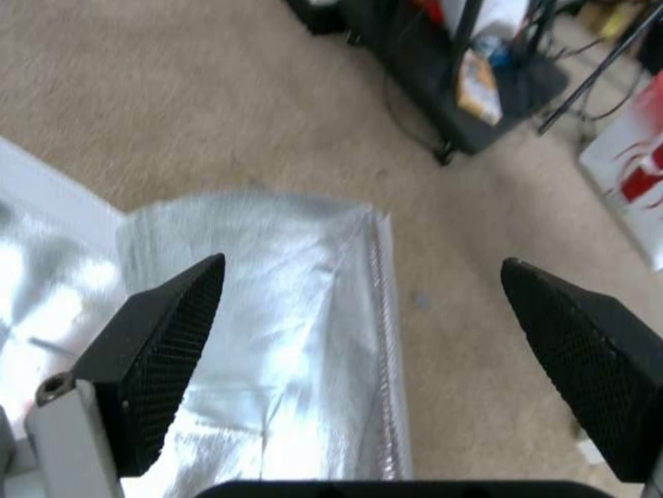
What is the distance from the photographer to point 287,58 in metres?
0.68

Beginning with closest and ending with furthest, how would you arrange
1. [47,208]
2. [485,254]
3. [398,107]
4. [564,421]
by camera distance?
[47,208] → [564,421] → [485,254] → [398,107]

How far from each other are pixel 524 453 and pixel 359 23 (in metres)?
0.67

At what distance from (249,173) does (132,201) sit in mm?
160

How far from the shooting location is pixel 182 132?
508 mm

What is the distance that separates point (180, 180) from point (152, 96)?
0.453 ft

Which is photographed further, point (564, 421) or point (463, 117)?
point (463, 117)

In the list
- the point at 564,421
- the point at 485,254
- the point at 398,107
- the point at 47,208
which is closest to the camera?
the point at 47,208

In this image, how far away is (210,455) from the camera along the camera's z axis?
0.31 metres

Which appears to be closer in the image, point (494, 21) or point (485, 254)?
point (485, 254)

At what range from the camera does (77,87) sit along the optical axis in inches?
18.84

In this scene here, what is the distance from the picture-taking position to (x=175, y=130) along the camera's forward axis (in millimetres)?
504

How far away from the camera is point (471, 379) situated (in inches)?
18.67

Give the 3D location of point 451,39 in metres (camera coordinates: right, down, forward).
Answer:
(0.283, -0.372, 0.796)

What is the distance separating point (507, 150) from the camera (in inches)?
31.73

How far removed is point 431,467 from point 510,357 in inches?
8.15

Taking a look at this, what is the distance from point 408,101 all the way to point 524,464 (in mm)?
564

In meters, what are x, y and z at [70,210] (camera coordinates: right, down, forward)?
(-0.301, -0.033, 0.387)

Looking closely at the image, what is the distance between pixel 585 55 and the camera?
1344 millimetres

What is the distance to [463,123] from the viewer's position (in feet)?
2.13

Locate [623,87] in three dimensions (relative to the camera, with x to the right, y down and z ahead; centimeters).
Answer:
(112.0, -46.6, 128.4)

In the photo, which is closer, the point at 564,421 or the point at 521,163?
the point at 564,421

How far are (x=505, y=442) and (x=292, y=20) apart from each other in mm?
731
